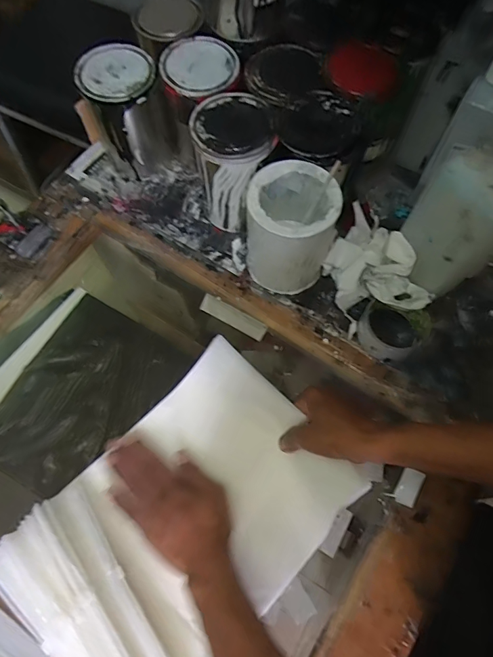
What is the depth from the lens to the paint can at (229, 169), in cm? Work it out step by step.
Edges: (210, 96), (239, 232)
Real size parallel to the image plane ≈ 19.4 cm
Size in pixels = √((239 − 210)² + (232 − 96)²) = 139 px
Focal length ≈ 420 px
Distance from the camera = focal length × real size ÷ size in pixels = 420 × 19.4 ÷ 139 = 58.6 cm
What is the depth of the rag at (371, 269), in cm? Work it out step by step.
Edges: (355, 201), (400, 310)
Real size parallel to the image plane ≈ 16.4 cm
Size in pixels = √((400 − 355)² + (310 − 201)²) = 118 px
Distance from the camera = focal length × real size ÷ size in pixels = 420 × 16.4 ÷ 118 = 58.4 cm
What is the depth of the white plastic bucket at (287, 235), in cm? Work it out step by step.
Edges: (294, 159), (294, 295)
Real size parallel to the image plane ≈ 18.1 cm
Size in pixels = 295 − 159 = 136 px
Distance from the camera = focal length × real size ÷ size in pixels = 420 × 18.1 ÷ 136 = 55.9 cm
